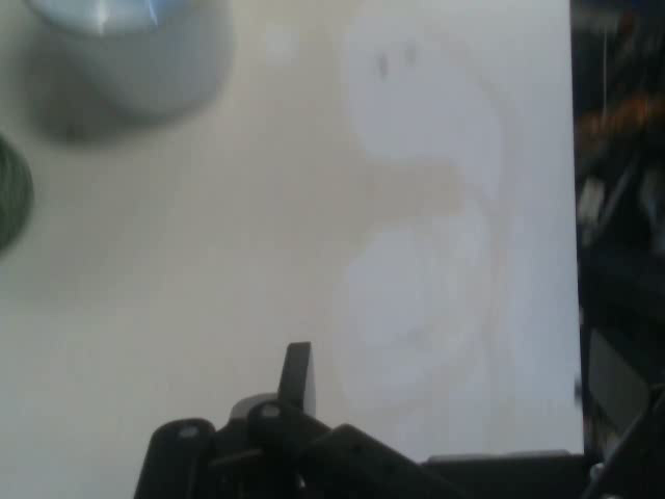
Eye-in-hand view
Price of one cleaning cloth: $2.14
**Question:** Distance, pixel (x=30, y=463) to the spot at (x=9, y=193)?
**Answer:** Roughly 14.8 cm.

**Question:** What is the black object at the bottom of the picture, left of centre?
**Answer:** It looks like part of a robot's gripper.

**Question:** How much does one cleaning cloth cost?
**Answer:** $2.14

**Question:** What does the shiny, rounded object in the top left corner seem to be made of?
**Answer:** It seems to be made of silvery metal.

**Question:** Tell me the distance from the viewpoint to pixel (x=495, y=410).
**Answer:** Roughly 36.9 cm.

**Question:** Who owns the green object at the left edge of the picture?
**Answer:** The photo can't tell us who owns the green object.

